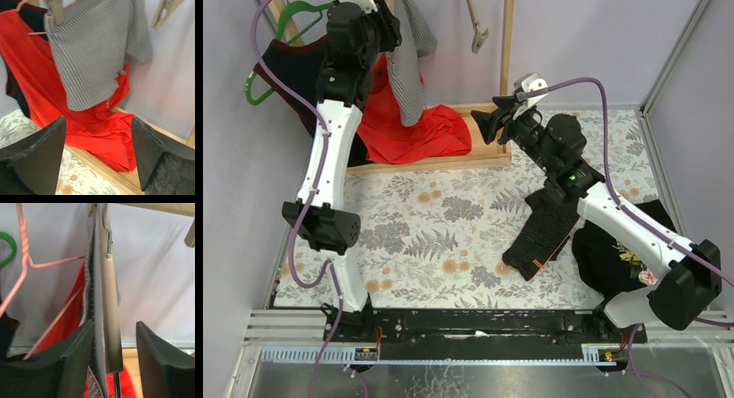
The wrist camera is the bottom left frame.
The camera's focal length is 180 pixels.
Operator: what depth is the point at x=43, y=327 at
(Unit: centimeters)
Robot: ~55.2 cm.
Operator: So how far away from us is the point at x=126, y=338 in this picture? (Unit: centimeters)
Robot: ~64.7 cm.
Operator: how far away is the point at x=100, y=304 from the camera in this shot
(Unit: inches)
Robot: ~5.8 in.
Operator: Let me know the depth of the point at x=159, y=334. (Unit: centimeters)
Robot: ~64.5 cm.
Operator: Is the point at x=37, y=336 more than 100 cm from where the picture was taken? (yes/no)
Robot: No.
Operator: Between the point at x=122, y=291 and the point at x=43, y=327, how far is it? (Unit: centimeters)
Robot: ~25.9 cm.
